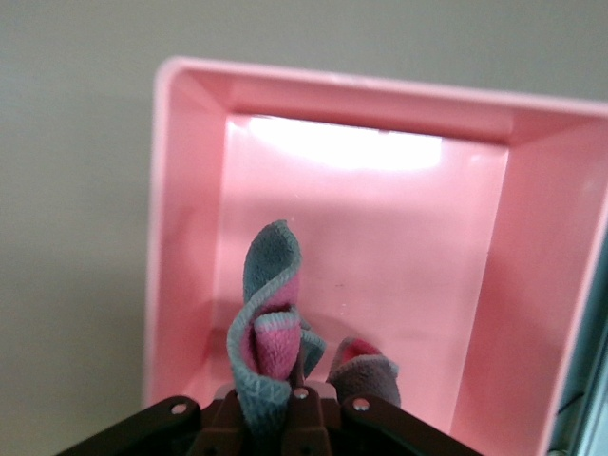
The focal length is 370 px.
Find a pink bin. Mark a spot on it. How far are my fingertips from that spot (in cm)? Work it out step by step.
Where the fingertips would meet: at (282, 363), depth ≈ 16.4 cm
Pink bin: at (444, 209), depth ≈ 29.1 cm
Forward = object depth - fingertip depth = 29.1 - 16.4 = 12.7 cm
Right of the fingertips ≈ 12.0 cm
Down from the fingertips ≈ -7.6 cm
Straight-line distance = sqrt(forward^2 + right^2 + down^2) = sqrt(12.7^2 + 12.0^2 + (-7.6)^2) = 19.1 cm
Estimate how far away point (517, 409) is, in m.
0.248
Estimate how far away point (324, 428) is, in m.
0.093
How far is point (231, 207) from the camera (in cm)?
29.8
